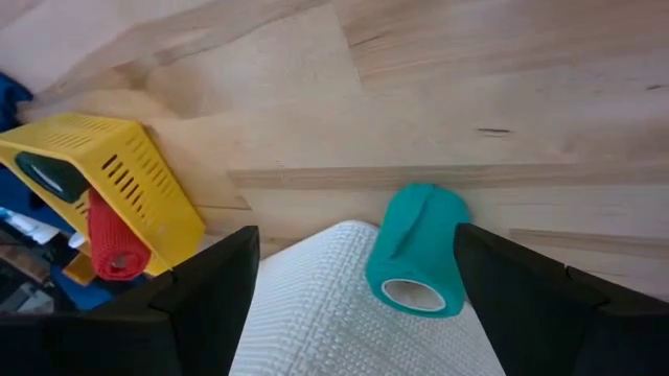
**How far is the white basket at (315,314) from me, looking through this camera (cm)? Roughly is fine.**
17 cm

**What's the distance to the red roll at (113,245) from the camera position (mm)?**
244 mm

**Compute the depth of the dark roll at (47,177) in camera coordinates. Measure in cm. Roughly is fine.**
25 cm

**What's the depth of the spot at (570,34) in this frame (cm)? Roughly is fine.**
11 cm

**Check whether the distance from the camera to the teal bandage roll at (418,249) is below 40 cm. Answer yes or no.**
Yes

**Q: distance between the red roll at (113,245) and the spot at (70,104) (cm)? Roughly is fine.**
13 cm

